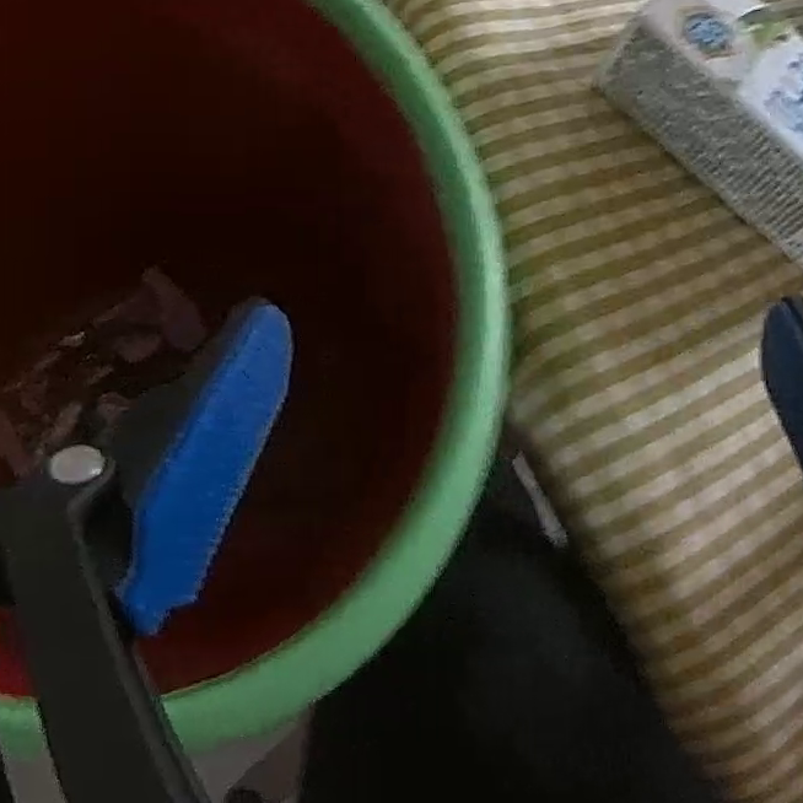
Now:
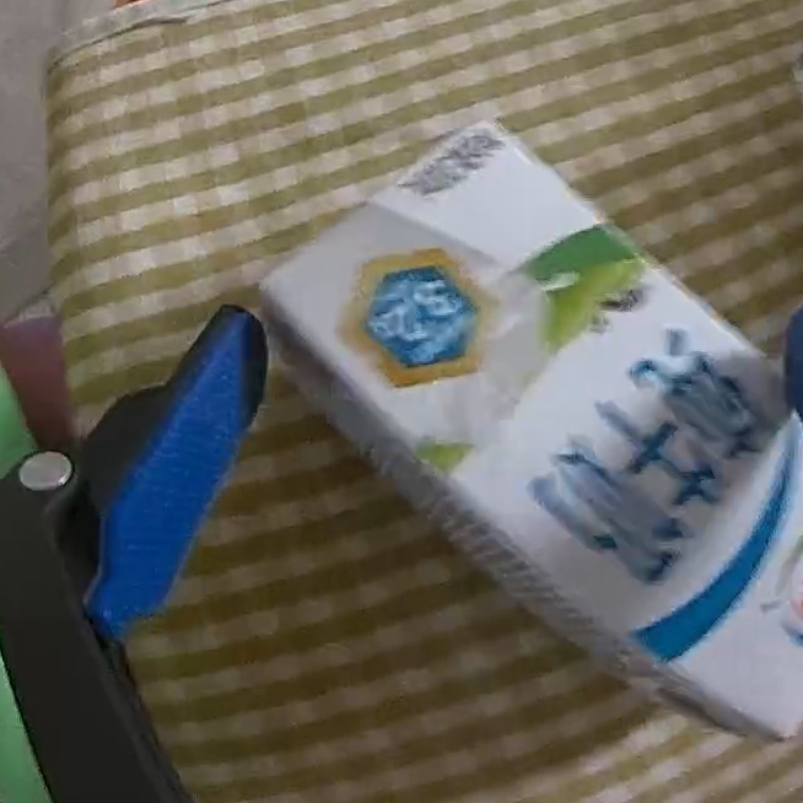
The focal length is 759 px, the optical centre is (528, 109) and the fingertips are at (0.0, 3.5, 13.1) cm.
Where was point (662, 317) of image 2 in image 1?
[797, 47]
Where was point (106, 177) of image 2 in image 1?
out of view
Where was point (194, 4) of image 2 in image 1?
out of view
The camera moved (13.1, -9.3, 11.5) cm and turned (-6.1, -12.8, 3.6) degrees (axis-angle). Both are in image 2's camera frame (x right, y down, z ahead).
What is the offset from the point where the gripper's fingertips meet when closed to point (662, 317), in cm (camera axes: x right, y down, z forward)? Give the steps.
In image 1: (797, 47)
Lens distortion: small
Corrected for the turn = (797, 47) rotated by (6.1, 12.8, -3.6) degrees = (1007, -73)
Parallax in y = -73 - 317 = -390 px
Pixels from centre = -73 - 109 = -182 px
Depth = (focal length * move down - pixels from centre * move ahead) / parallax = (759 * (-9.3) - (-182) * 11.5) / (-390) = (-7058.7 - (-2093)) / (-390) = -4965.7 / (-390) = 12.7 cm
Right of the camera = (x - centre x) * depth / focal length = (662 - 528) * 12.7 / 759 = 2.2 cm
Down from the camera = (y - centre y) * depth / focal length = (317 - 109) * 12.7 / 759 = 3.5 cm
Offset = (right, down, depth) - fingertips = (2.2, 3.5, 12.7) - (0.0, 3.5, 13.1) = (2.2, 0.0, -0.4) cm
Would closing now pinch that exact spot? maybe
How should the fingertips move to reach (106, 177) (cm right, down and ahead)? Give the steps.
In image 1: out of view, so can't triangulate
Estimated depth: about 15.6 cm
Right of the camera: about -9.8 cm
Down from the camera: about 1.6 cm
Offset = (right, down, depth) - fingertips = (-9.8, 1.6, 15.6) - (0.0, 3.5, 13.1) = (-9.8, -1.9, 2.5) cm
Would closing now pinch that exact spot? no
